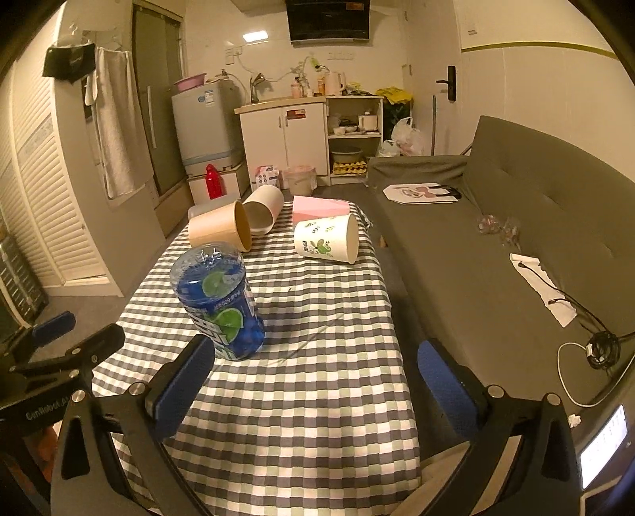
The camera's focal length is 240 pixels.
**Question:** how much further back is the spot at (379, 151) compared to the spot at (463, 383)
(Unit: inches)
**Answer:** around 72.1 inches

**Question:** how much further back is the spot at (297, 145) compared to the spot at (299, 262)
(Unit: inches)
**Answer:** around 59.0 inches

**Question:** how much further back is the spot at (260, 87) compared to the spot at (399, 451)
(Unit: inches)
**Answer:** around 66.4 inches

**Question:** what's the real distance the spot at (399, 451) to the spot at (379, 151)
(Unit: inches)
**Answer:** around 84.3 inches

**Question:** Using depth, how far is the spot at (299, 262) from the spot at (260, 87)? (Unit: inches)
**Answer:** around 90.8 inches

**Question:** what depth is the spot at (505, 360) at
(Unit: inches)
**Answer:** around 15.1 inches

